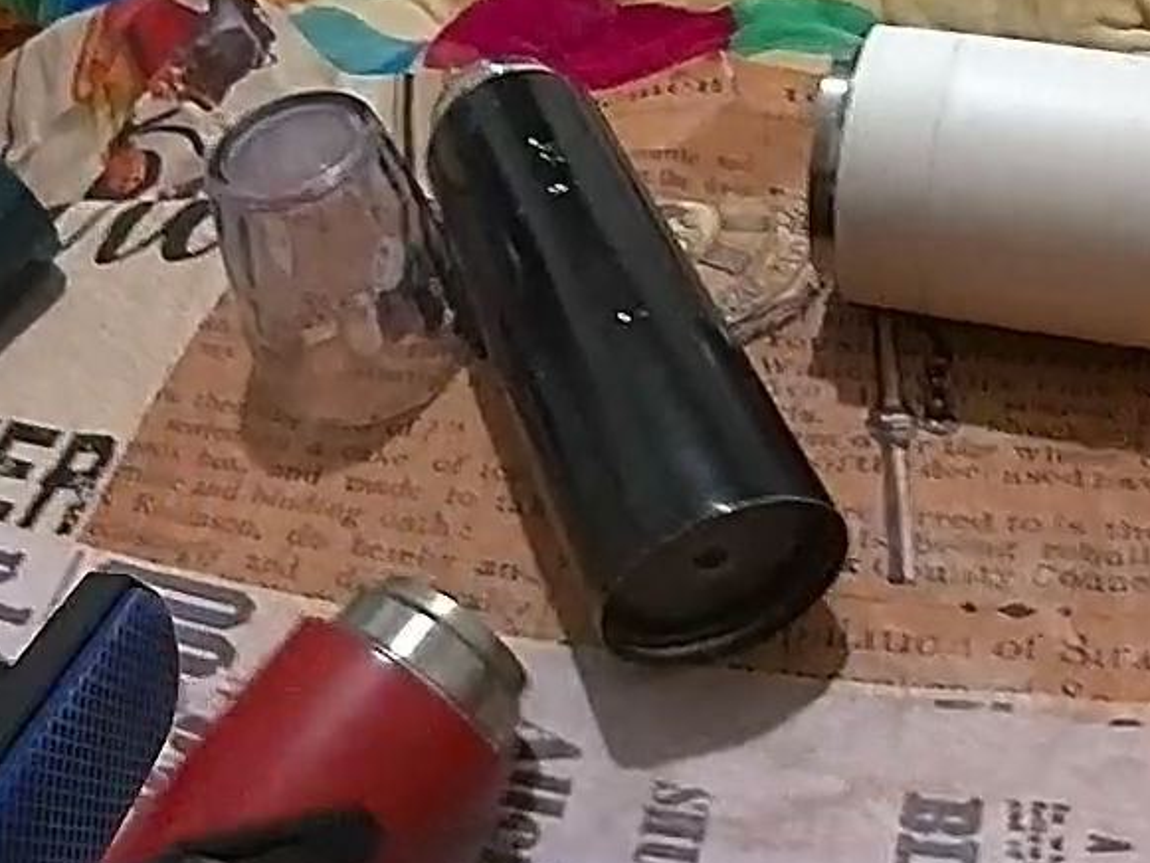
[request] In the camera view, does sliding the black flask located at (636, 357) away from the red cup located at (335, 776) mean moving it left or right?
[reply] Right
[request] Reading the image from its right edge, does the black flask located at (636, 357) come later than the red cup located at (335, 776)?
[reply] No
